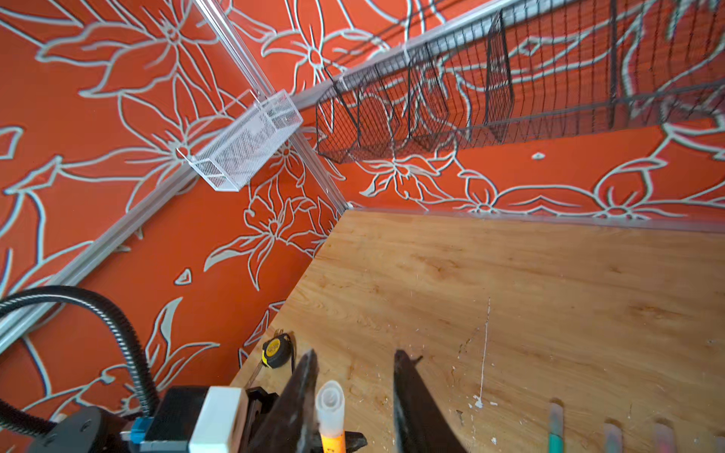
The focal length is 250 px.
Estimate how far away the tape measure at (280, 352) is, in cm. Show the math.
Physical span ≈ 8.0 cm
Edge pixels: (262, 351), (293, 353)
Span in pixels = √((293 - 262)² + (353 - 351)²) = 31 px
Distance = focal length × physical span / span in pixels = 250 × 8.0 / 31 = 64.5 cm
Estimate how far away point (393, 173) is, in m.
0.729
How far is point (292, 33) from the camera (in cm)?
57.2
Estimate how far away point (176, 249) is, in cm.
61.1
